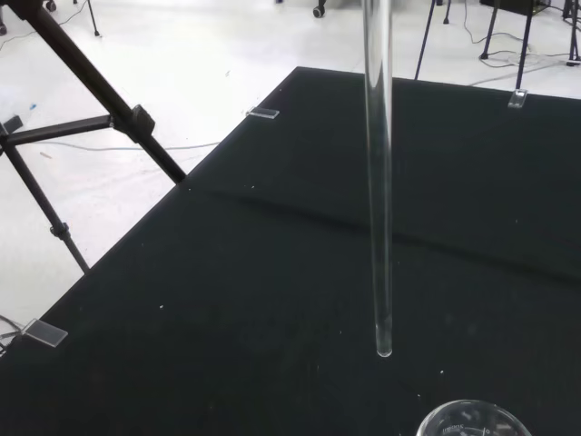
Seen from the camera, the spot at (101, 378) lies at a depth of 48.3 centimeters.
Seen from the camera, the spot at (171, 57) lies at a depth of 250.9 centimeters.
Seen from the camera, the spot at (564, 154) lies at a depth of 65.1 centimeters.
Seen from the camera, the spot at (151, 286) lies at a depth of 56.1 centimeters.
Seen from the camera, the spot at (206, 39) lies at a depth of 261.6 centimeters.
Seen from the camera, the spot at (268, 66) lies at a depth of 234.1 centimeters.
